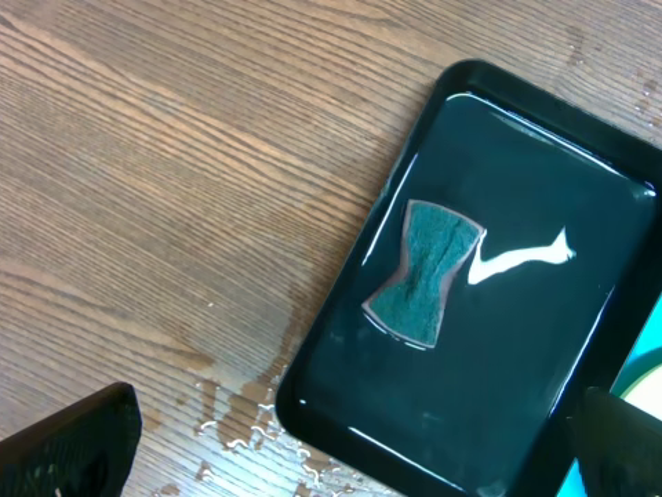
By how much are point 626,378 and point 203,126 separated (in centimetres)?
35.6

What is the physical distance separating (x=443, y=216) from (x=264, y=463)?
22.0 cm

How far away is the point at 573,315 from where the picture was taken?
30.7 cm

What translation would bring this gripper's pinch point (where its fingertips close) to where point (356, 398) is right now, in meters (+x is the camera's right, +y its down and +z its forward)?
(0.014, 0.074, 0.226)

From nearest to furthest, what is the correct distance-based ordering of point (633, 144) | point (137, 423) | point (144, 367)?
1. point (137, 423)
2. point (633, 144)
3. point (144, 367)

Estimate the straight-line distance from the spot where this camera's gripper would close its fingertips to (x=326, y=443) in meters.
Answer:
0.235

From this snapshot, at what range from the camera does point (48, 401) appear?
34.6 cm

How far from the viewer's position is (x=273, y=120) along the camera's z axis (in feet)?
1.093

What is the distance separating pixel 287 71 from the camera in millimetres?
333

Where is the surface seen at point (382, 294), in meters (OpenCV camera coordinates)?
(0.035, 0.031, 0.297)

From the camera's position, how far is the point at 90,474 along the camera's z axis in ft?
0.270

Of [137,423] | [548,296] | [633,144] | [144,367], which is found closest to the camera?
[137,423]

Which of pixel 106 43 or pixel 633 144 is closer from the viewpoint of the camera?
pixel 633 144

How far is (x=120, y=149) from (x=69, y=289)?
0.111 metres

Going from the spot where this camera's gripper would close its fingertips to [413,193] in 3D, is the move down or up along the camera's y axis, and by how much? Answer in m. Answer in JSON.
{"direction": "up", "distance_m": 0.073}

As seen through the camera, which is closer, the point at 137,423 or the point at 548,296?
the point at 137,423

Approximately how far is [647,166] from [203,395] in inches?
13.76

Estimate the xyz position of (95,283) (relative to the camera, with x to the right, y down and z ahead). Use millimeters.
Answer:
(-175, 26, 344)

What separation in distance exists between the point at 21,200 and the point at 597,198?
42.5 cm

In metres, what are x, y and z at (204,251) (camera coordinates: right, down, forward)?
(-0.092, 0.003, 0.336)

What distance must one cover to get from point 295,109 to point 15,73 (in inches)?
8.51

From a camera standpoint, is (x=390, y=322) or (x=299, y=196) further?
(x=299, y=196)

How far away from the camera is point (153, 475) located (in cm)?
33.7

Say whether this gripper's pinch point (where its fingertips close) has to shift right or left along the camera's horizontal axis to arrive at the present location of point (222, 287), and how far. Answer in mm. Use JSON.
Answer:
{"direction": "left", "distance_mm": 84}

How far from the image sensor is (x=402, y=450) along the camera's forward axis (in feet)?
1.045

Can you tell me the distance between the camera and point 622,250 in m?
0.304

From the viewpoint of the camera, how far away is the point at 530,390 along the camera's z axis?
30.9 cm
